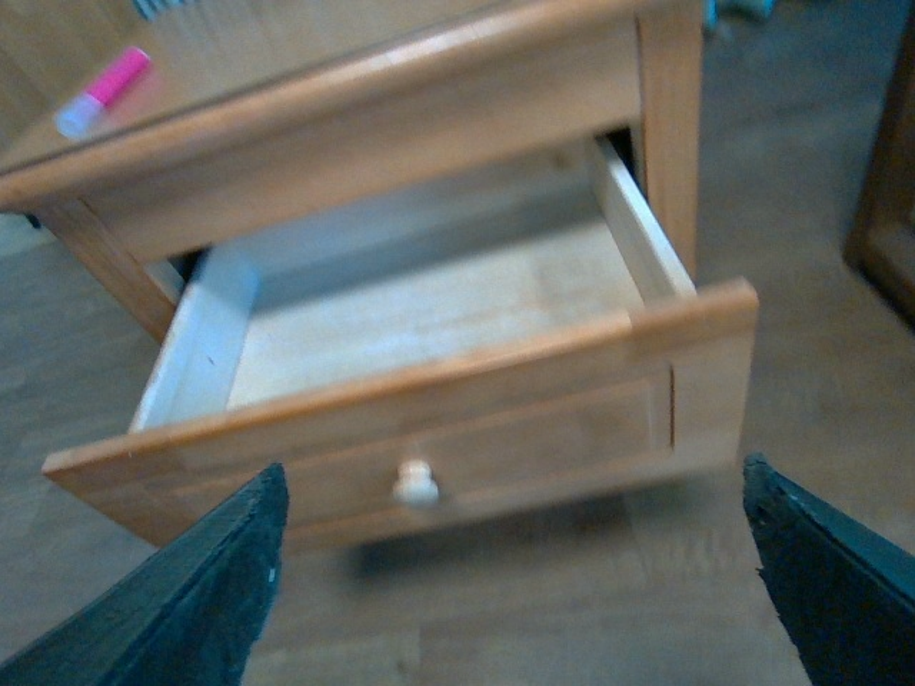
How far forward along the tool axis does the honey-wood drawer located at 543,426 sit relative to the gripper's fingertips in inches? Digits only.
Answer:
6.5
is the gripper right of the honey-wood drawer located at 543,426
Answer yes or no.
Answer:
No.
